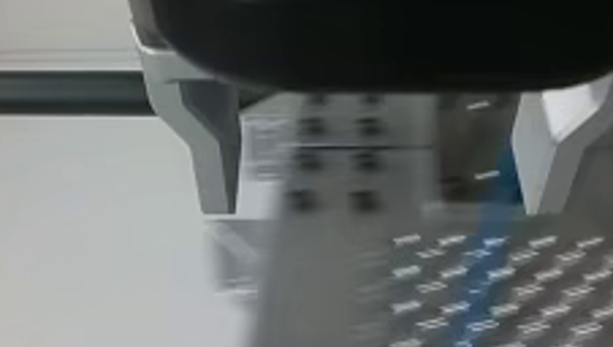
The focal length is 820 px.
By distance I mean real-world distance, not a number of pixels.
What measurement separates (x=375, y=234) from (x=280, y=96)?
0.477 ft

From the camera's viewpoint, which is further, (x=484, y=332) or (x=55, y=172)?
(x=55, y=172)

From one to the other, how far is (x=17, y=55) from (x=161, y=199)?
25.82 inches

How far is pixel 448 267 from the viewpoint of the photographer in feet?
1.18

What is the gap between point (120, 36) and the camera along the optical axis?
1744 millimetres

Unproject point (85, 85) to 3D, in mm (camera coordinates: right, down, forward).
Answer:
(-145, -58, 544)

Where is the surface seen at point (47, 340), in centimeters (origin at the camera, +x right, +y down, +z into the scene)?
(-34.8, 22.4, 112.5)

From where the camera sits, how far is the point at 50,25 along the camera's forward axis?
1739 mm

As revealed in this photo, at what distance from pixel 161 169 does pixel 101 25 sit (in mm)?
471

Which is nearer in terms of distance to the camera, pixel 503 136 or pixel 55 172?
pixel 503 136

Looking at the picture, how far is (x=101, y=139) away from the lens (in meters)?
1.50

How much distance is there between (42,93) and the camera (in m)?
0.55

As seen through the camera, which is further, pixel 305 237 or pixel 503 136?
pixel 503 136

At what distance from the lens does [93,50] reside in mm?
1771

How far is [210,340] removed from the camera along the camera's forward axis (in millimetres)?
1106

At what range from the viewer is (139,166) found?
142.4 cm

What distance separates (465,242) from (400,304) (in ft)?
0.16

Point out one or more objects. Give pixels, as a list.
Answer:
- blurred cable (478,299)
